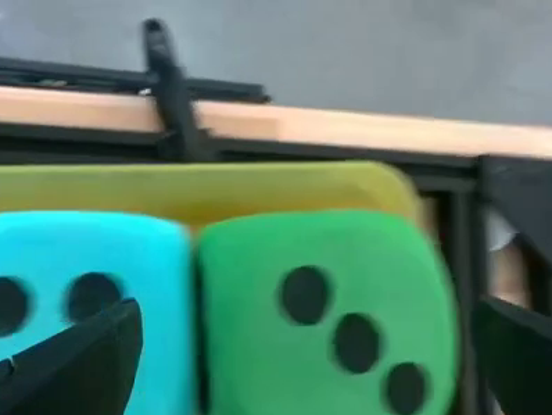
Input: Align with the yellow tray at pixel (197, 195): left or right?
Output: Left.
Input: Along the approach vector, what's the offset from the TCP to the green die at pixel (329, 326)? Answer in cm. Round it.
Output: About 2 cm along the axis.
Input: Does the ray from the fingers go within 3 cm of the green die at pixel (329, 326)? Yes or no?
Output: yes
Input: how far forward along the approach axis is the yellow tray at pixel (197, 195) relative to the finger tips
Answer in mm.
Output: The yellow tray at pixel (197, 195): 65 mm.
